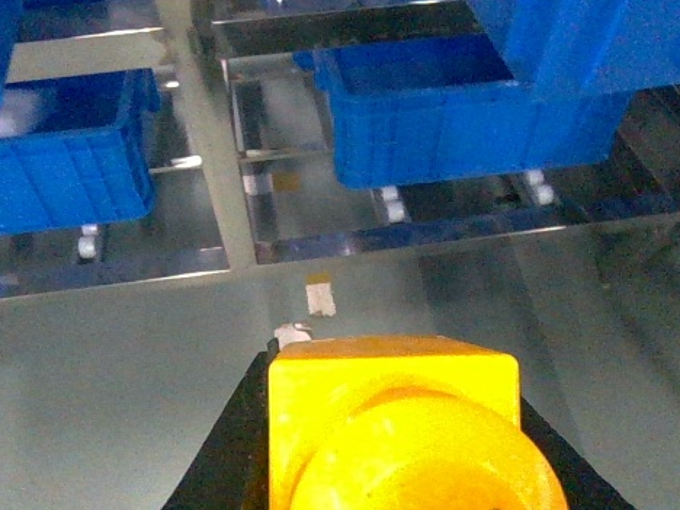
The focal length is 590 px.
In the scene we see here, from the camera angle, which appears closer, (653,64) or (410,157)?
(653,64)

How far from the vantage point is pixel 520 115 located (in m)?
0.805

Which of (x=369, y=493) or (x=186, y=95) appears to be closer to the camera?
(x=369, y=493)

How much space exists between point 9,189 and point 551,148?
761 millimetres

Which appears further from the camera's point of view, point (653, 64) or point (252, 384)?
point (653, 64)

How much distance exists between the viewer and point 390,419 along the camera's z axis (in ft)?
0.214

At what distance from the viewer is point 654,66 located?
355 mm

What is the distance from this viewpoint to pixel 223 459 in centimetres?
6.7

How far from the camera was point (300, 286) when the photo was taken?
1076mm

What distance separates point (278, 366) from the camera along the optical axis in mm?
71

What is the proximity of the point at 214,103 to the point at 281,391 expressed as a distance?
0.473 meters

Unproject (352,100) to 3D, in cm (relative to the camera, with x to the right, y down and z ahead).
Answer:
(1.4, -19.7, 74.6)

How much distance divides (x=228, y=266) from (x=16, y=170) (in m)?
0.301

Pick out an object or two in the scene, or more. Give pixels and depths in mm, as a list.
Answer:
- yellow block (409, 465): 62 mm

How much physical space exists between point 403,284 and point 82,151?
59.4 cm

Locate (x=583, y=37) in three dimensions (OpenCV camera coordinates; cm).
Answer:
(13.3, -12.0, 32.5)

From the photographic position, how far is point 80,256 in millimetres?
818

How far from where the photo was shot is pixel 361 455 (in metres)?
0.062
